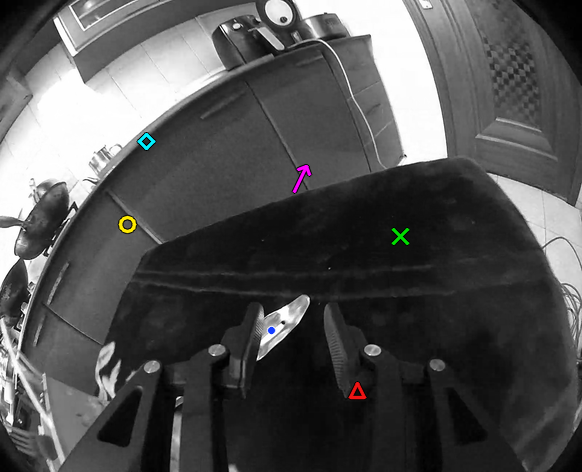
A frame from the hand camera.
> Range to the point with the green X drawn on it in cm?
Maybe 15.2 centimeters.
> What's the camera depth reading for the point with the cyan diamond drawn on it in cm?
Its depth is about 38.8 centimeters.
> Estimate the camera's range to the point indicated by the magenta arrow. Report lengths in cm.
Maybe 72.8 centimeters.
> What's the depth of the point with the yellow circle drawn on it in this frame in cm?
That's 43.5 centimeters.
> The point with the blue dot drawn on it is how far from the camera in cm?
Close to 14.8 centimeters.
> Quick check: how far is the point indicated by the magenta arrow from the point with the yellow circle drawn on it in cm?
Just about 58.4 centimeters.
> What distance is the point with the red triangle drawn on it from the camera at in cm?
It's 6.5 centimeters away.
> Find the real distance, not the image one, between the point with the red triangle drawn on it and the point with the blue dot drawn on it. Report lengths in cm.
approx 9.1 centimeters
